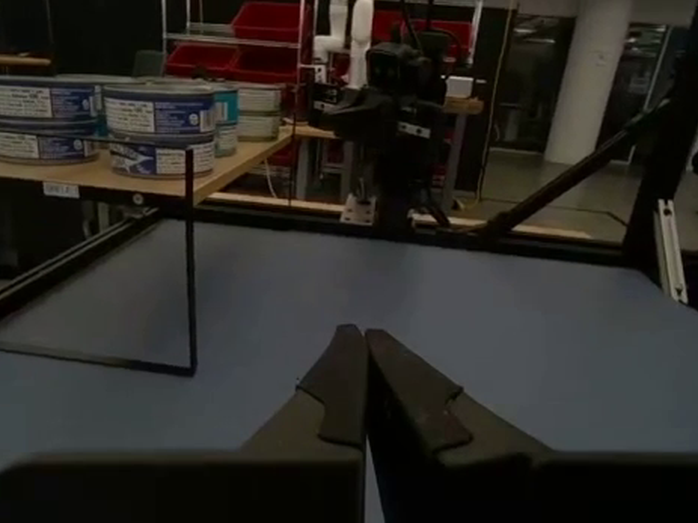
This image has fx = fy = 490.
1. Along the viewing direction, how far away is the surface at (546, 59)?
about 4.94 m
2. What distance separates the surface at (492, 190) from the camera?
about 4.38 m
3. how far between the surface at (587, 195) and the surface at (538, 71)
about 1.38 m
